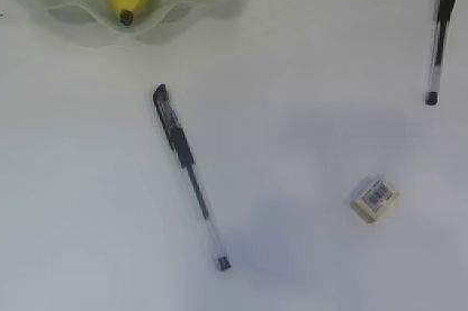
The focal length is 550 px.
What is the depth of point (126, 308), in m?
0.387
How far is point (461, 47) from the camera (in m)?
0.488
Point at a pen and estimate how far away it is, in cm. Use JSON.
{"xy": [189, 171], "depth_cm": 41.6}
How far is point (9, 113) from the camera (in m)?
0.412
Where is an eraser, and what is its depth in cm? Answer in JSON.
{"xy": [375, 198], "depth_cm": 42.5}
